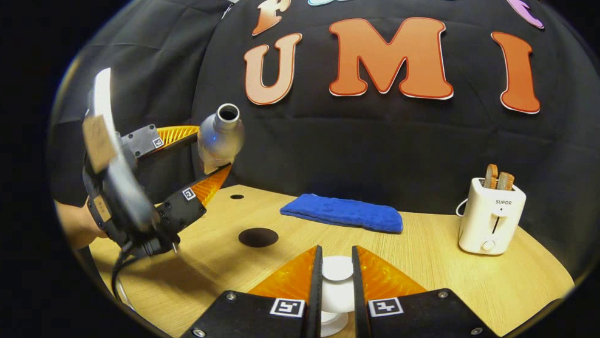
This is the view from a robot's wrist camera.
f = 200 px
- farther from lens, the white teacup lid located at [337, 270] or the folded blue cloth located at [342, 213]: the folded blue cloth
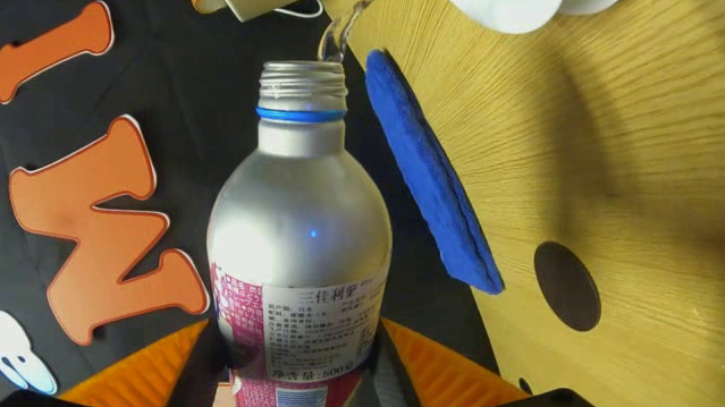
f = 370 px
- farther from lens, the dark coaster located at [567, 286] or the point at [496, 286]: the point at [496, 286]
